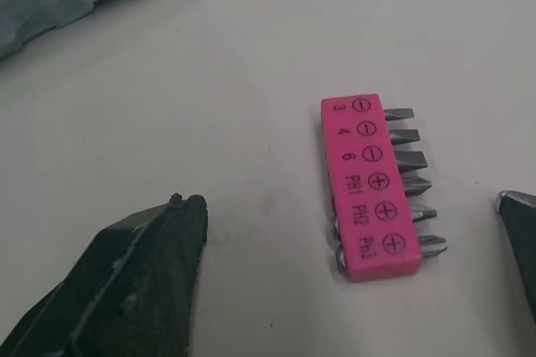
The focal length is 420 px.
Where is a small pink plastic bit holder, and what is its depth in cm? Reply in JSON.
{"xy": [366, 187], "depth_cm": 9.4}
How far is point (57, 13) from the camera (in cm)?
13.4
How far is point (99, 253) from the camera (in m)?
0.063
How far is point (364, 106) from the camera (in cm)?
10.6
